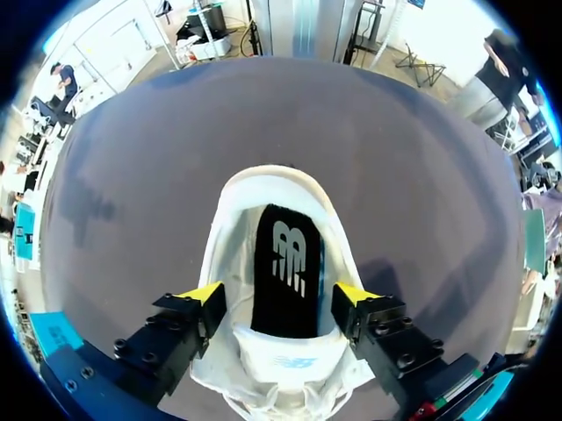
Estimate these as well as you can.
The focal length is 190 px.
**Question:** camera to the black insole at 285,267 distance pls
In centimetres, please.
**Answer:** 11.5 cm

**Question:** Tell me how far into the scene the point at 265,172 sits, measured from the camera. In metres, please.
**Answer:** 0.104 m

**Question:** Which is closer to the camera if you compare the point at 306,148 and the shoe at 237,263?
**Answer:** The shoe at 237,263

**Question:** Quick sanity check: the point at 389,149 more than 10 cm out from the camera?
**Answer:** Yep

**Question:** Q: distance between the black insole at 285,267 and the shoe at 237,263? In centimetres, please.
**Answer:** 3.1 cm

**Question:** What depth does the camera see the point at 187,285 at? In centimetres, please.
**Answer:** 18.0 cm

